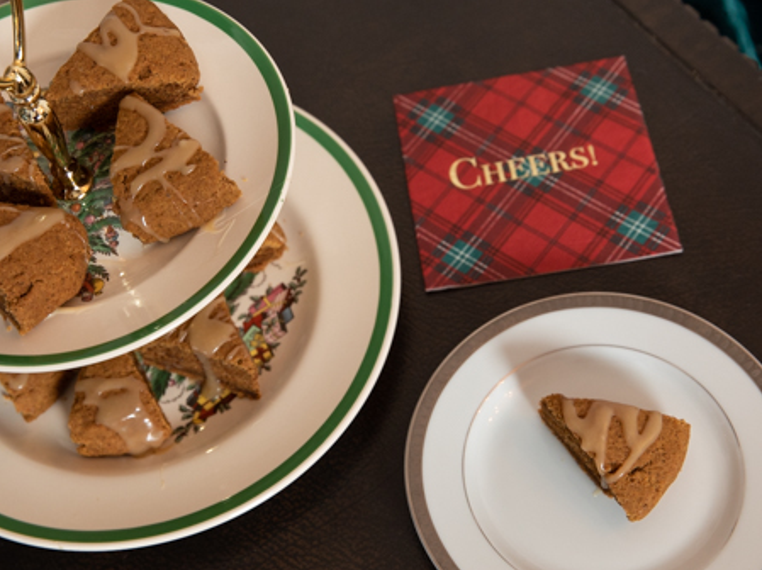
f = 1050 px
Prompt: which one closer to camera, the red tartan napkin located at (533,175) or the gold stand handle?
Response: The gold stand handle.

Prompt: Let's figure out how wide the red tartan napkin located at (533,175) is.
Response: 13.4cm.

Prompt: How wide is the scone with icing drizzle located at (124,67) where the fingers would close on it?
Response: 6.4cm.

